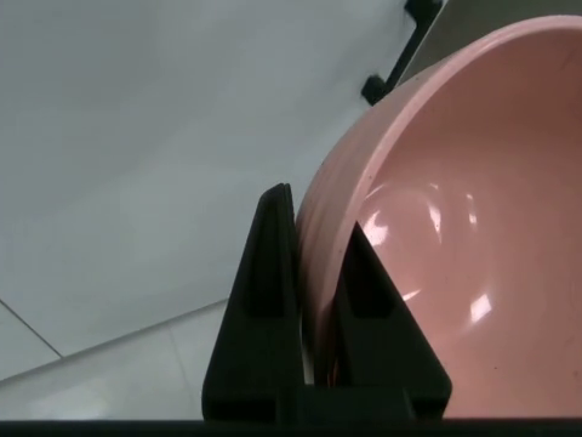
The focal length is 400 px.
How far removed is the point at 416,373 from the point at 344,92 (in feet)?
1.040

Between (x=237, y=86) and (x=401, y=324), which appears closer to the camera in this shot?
(x=401, y=324)

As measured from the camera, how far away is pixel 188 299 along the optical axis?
2.021 ft

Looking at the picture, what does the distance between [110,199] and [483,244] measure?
0.896 ft

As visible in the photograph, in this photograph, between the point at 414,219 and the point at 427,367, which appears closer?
the point at 427,367

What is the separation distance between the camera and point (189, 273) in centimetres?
53.5

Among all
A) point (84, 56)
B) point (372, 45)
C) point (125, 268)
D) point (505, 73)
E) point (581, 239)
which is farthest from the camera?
point (125, 268)

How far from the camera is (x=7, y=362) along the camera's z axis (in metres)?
0.492

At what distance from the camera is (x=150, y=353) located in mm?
738

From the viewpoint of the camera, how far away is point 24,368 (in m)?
0.536

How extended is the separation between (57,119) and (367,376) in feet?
0.786

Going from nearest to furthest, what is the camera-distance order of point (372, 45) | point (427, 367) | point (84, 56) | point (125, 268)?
1. point (427, 367)
2. point (84, 56)
3. point (372, 45)
4. point (125, 268)

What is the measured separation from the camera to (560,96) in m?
0.133

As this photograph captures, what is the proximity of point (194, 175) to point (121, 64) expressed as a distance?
137 millimetres

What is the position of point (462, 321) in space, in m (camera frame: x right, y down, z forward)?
(0.076, 0.046, 0.179)

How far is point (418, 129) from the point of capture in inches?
5.74

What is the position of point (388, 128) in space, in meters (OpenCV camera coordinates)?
(0.021, -0.020, 0.089)

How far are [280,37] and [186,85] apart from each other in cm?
7.0

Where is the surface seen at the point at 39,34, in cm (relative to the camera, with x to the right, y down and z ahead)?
(-12.2, -8.9, 18.8)

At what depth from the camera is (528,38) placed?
10.6 cm

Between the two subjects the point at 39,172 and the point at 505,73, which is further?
the point at 39,172

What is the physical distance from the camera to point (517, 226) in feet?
0.574

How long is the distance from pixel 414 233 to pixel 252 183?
0.853 ft
